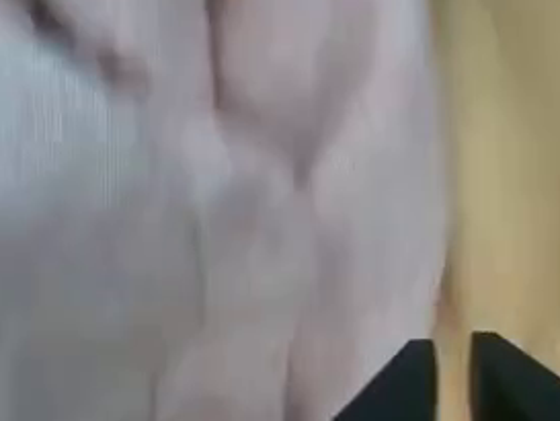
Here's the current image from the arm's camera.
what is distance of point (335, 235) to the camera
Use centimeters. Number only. 16.5
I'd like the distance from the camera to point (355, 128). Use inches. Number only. 6.6
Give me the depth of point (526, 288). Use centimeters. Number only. 16.7
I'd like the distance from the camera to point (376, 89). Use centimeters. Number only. 16.9
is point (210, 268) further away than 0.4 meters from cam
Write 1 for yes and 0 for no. 0
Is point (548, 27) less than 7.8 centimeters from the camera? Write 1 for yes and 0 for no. 0
